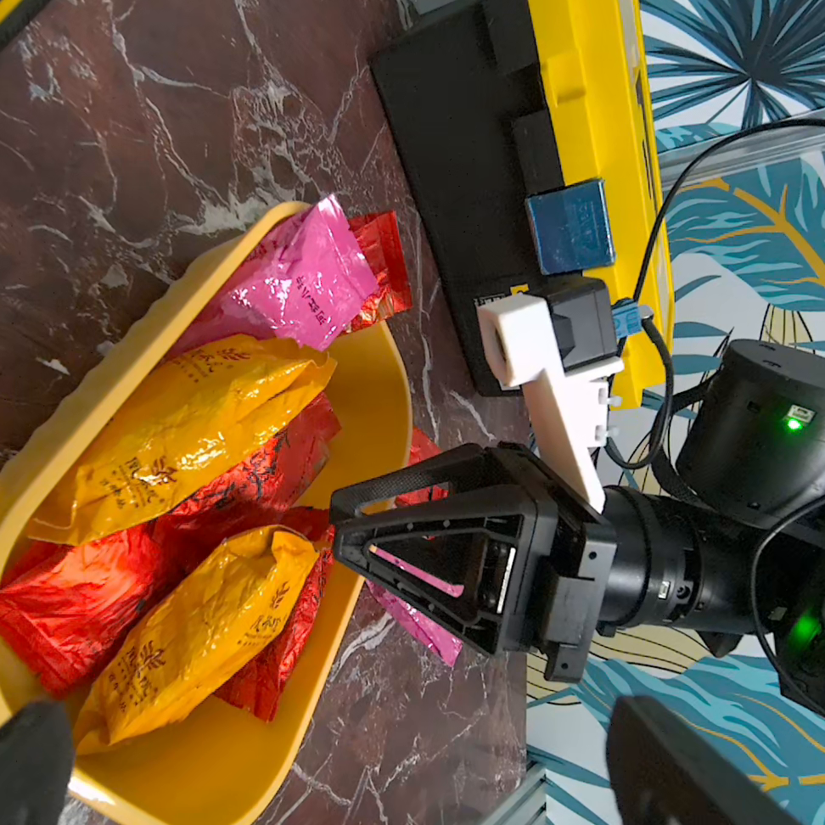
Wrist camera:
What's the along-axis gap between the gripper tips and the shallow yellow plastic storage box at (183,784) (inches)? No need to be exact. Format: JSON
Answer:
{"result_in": 3}
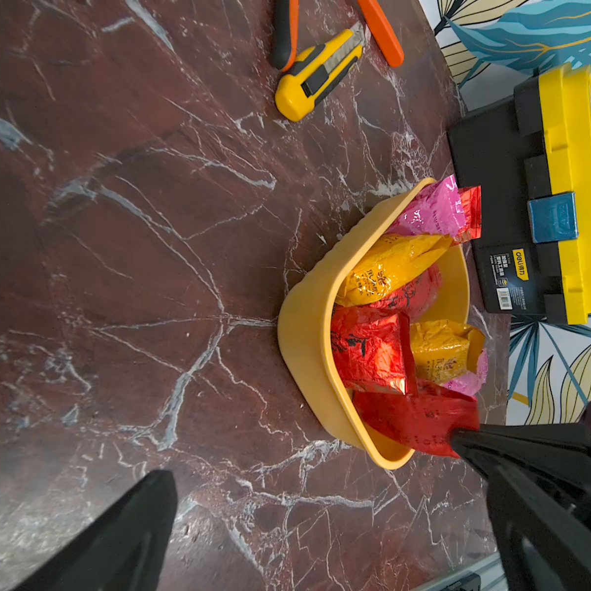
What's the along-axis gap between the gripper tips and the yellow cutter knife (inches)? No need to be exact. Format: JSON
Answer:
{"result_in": 11}
